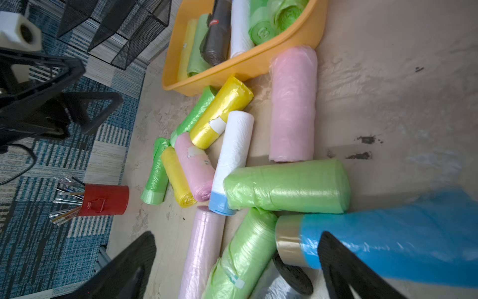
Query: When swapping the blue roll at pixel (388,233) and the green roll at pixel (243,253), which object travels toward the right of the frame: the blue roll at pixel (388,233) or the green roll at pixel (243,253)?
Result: the green roll
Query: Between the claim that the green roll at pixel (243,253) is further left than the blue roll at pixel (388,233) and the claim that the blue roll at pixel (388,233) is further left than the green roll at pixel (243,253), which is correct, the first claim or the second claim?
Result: the first claim
